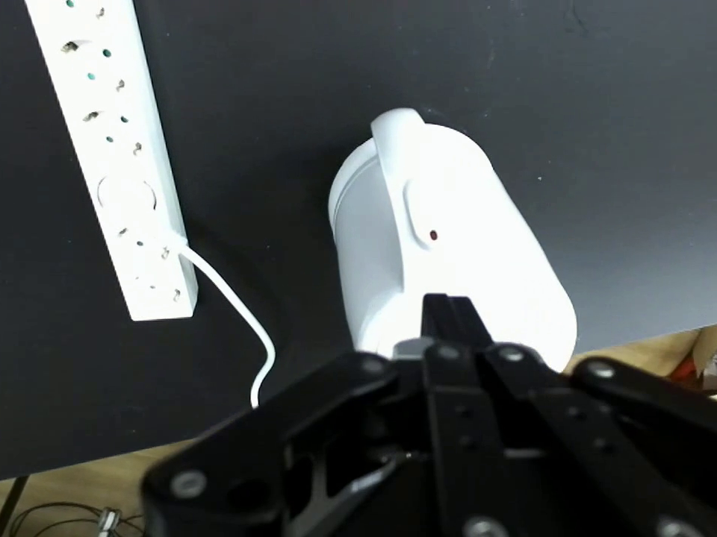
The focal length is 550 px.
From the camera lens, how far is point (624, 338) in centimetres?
56.3

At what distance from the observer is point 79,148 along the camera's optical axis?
356 millimetres

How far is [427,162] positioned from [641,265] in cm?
33.0

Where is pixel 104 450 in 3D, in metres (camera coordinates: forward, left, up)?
(0.581, 0.272, -0.195)

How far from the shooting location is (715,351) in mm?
1475

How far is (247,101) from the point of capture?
0.386 metres

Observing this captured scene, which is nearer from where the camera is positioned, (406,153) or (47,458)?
(406,153)

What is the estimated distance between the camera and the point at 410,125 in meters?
0.296

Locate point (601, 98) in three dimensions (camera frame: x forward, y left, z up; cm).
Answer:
(41.1, -18.0, 12.7)

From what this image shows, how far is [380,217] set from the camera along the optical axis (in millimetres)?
319

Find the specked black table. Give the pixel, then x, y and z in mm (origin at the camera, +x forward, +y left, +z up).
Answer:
(640, 98), at (414, -211, 128)

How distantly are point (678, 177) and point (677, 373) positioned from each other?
4.806 feet

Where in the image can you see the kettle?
(455, 245)

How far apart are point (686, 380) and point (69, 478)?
1.969 metres

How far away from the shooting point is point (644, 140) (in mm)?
435

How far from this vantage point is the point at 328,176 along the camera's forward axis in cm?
42.6

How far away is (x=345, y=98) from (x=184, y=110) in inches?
4.47

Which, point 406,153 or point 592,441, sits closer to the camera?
point 592,441

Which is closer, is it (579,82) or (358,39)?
(358,39)
